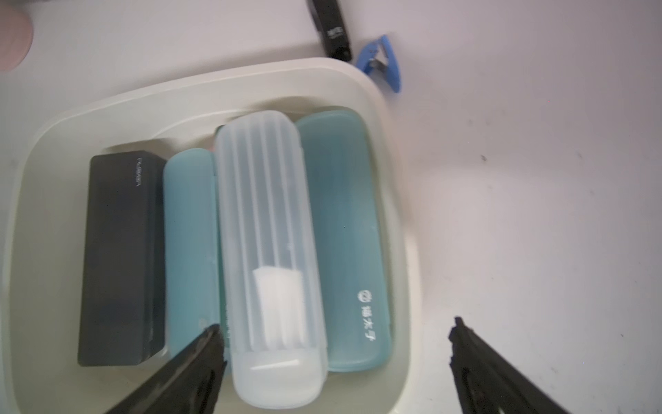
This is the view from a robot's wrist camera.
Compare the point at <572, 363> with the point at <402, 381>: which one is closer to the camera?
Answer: point at <402, 381>
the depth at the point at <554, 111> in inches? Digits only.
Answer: 9.5
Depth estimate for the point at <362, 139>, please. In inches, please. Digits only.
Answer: 8.4
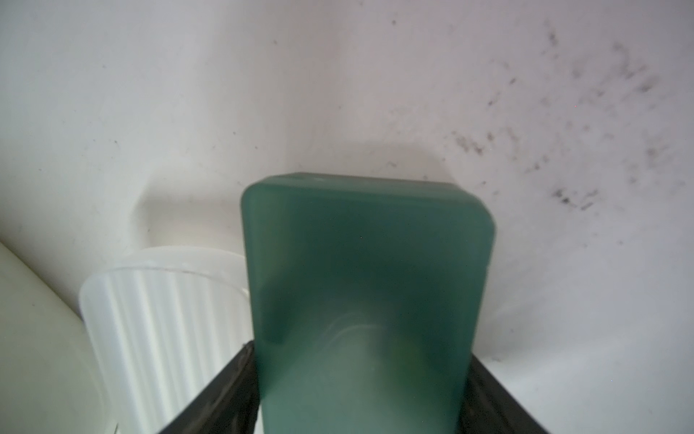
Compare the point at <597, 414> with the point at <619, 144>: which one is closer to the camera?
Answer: point at <619, 144>
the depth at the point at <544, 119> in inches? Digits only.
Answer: 2.5
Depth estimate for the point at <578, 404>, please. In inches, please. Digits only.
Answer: 3.3
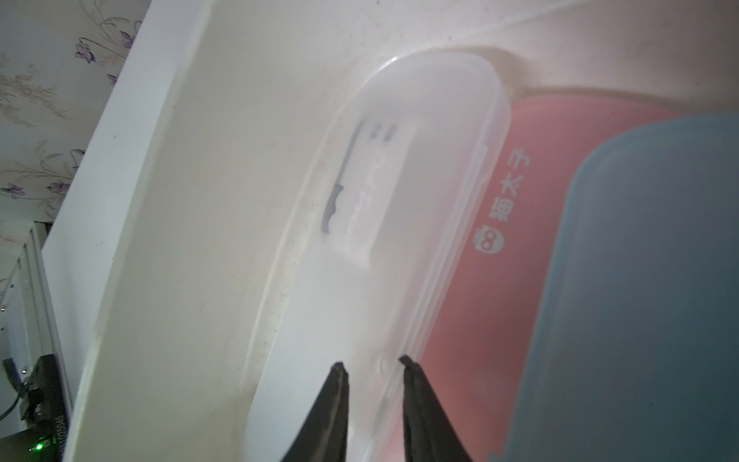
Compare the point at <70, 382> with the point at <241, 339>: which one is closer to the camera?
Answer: point at <241, 339>
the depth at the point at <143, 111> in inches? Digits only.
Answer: 10.4
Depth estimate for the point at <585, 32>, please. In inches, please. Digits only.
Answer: 3.5
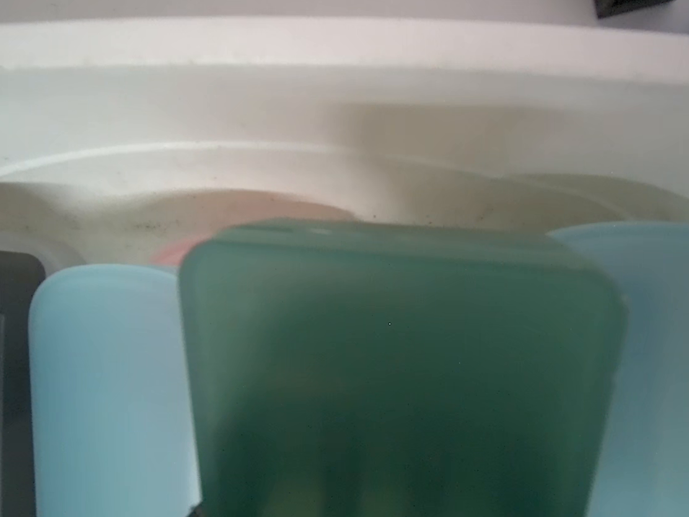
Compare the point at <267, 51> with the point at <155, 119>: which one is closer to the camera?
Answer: point at <267, 51>
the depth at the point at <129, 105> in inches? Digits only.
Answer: 3.9
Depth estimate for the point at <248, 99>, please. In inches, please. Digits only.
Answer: 3.8
